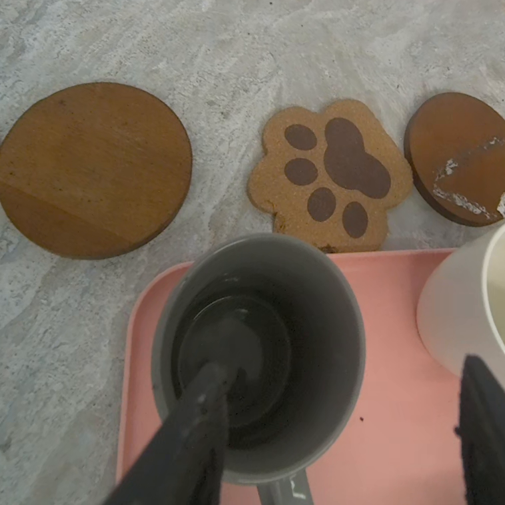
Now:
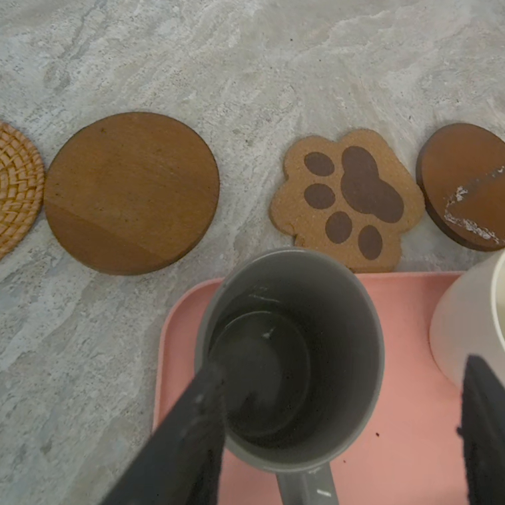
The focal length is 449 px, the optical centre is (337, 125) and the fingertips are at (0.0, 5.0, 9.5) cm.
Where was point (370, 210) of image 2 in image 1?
[355, 186]
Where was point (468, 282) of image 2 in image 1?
[458, 261]
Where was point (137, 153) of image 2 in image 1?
[101, 127]
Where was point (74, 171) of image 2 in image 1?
[31, 148]
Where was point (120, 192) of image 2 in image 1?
[82, 171]
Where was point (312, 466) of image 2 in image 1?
[293, 472]
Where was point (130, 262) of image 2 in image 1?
[94, 245]
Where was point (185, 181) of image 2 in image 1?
[154, 157]
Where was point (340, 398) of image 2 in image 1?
[319, 389]
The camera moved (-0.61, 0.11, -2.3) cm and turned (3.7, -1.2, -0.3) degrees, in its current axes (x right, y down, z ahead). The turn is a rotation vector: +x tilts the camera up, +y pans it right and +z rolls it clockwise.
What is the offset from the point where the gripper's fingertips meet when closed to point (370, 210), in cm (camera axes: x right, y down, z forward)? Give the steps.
Match in image 1: (355, 186)
Lens distortion: small
Without the rotation = (355, 186) rotated by (-3.7, 1.2, 0.3) degrees = (364, 216)
Parallax in x = 364 − 370 = -6 px, too small to triangulate
Depth ≈ 34.5 cm
Right of the camera ≈ 2.5 cm
Down from the camera ≈ 6.2 cm
From the fingertips = (right, down, depth) − fingertips = (2.5, 6.2, 34.5) − (0.0, 5.0, 9.5) = (2.5, 1.2, 25.0) cm
Between the fingers? no
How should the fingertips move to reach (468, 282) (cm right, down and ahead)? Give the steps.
Match in image 1: (458, 261)
Lens distortion: small, but non-square pixels can throw off triangulation
Depth ≈ 26.7 cm
Right of the camera ≈ 7.7 cm
Down from the camera ≈ 8.8 cm
From the fingertips = (right, down, depth) − fingertips = (7.7, 8.8, 26.7) − (0.0, 5.0, 9.5) = (7.7, 3.8, 17.2) cm
Between the fingers? no
